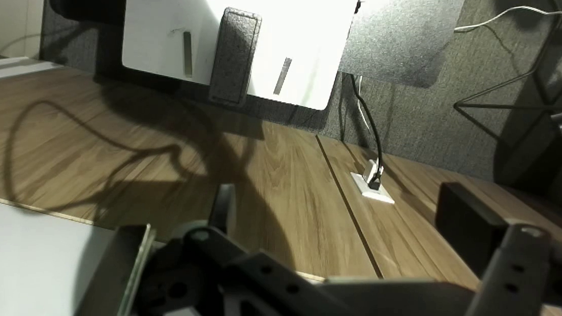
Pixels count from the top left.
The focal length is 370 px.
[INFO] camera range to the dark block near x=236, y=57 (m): 0.479
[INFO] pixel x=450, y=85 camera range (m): 1.266
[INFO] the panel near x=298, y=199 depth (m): 0.753
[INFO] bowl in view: no
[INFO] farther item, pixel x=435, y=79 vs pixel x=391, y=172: pixel x=391, y=172
